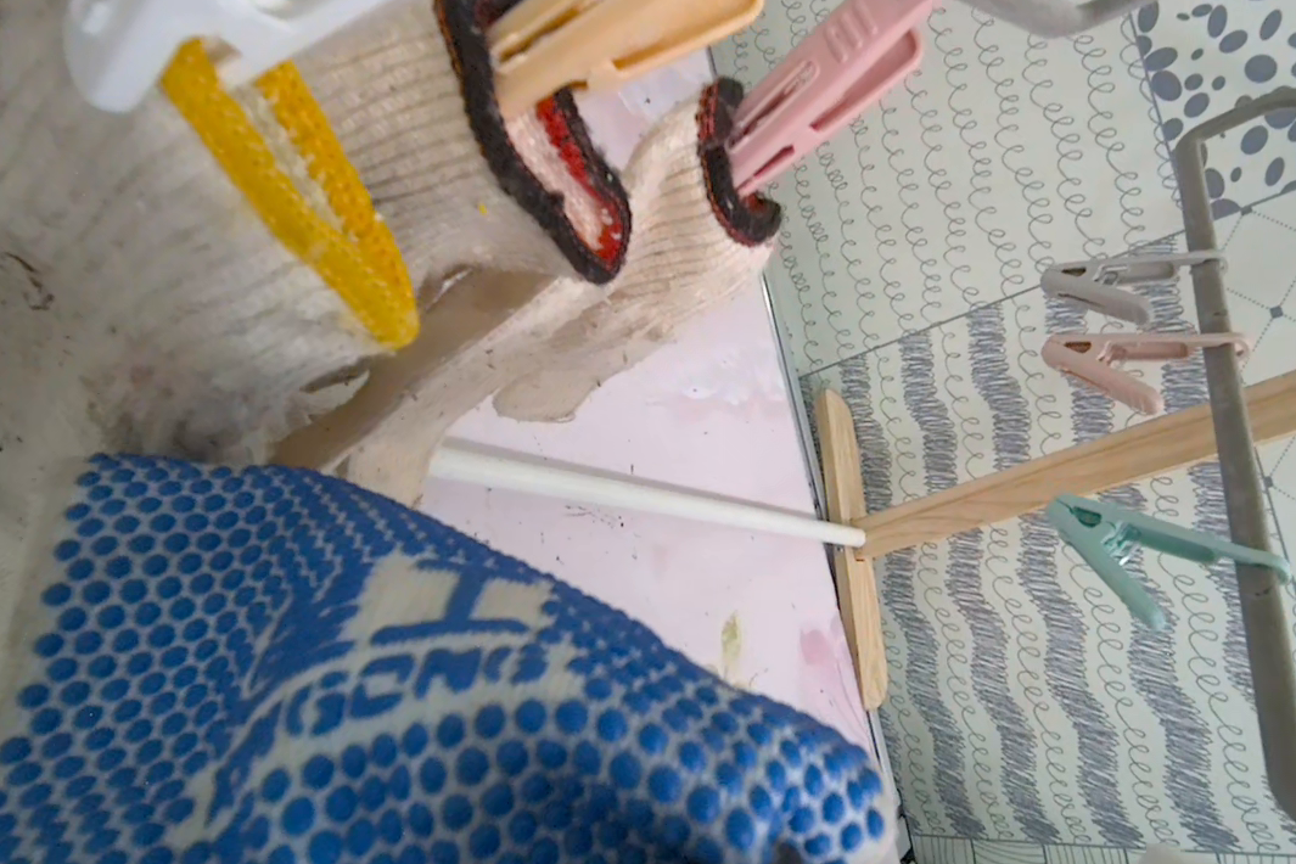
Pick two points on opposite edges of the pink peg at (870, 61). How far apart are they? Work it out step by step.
Actual size: about 2.0 cm
Endpoints: (826, 18), (895, 86)
Apparent size = sqrt((895 - 826)^2 + (86 - 18)^2) = 97 px
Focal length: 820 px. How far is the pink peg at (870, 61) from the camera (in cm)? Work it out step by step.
Distance from the camera = focal length * actual size / apparent size = 820 * 2.0 / 97 = 16.9 cm
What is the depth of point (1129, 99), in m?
0.509
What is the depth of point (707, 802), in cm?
8.7
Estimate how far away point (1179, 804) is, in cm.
52.5
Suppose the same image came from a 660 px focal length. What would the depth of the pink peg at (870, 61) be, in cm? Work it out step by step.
Distance from the camera = focal length * actual size / apparent size = 660 * 2.0 / 97 = 13.6 cm
